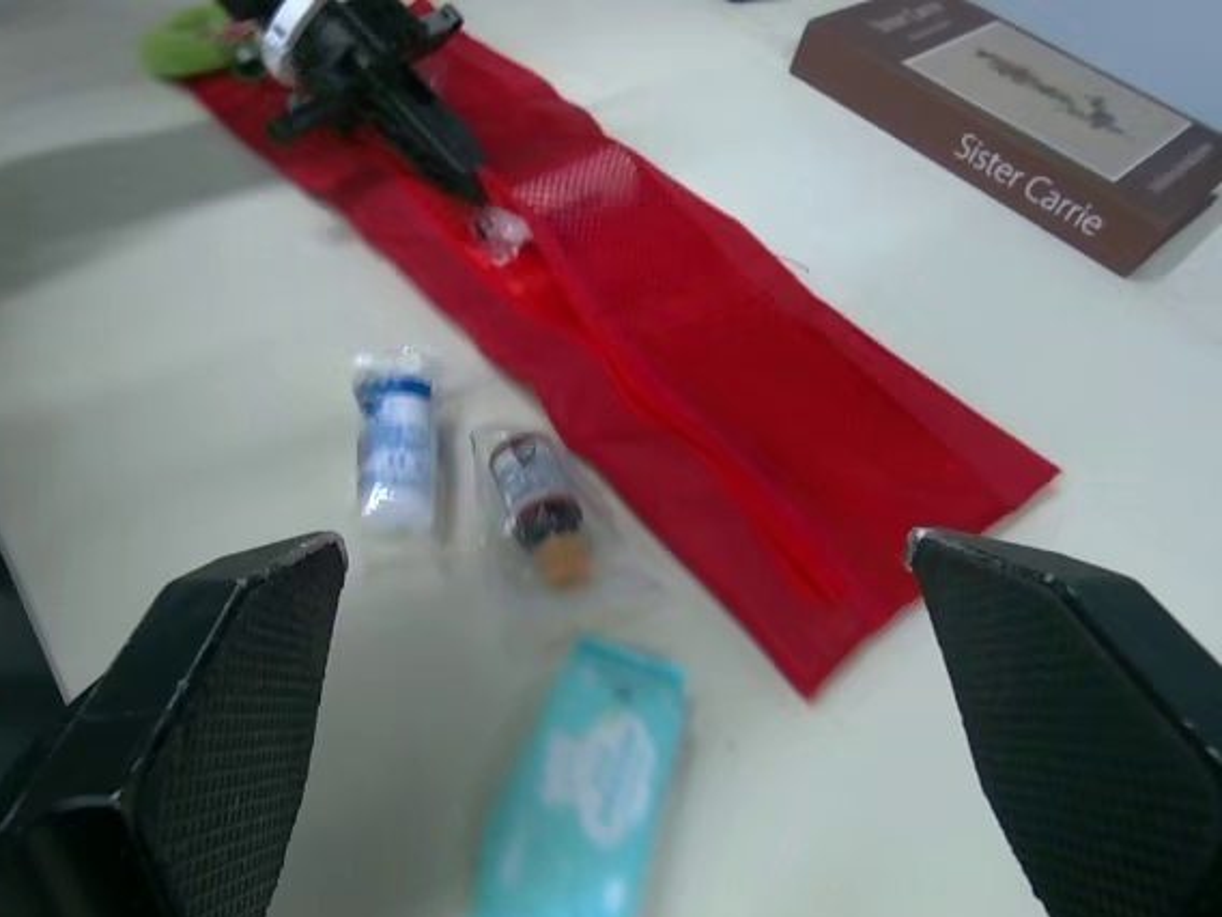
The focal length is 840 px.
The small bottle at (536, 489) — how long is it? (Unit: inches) It's 2.6 inches long.
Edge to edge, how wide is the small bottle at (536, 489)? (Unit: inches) 1.1 inches or so.
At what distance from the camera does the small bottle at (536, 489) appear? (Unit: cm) About 32.5 centimeters.
